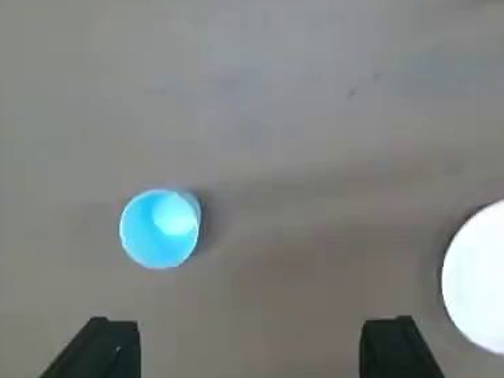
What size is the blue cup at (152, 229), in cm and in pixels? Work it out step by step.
Real size ≈ 8.3 cm
Endpoints: (119, 229), (199, 229)
Size in the image = 199 - 119 = 80 px
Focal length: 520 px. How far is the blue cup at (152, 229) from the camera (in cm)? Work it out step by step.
Depth = focal length × real size / size in the image = 520 × 8.3 / 80 = 54.0 cm
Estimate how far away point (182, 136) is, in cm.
57.5
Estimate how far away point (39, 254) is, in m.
0.587
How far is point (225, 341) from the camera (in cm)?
60.3
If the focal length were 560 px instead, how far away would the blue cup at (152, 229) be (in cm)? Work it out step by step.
Depth = focal length × real size / size in the image = 560 × 8.3 / 80 = 58.1 cm
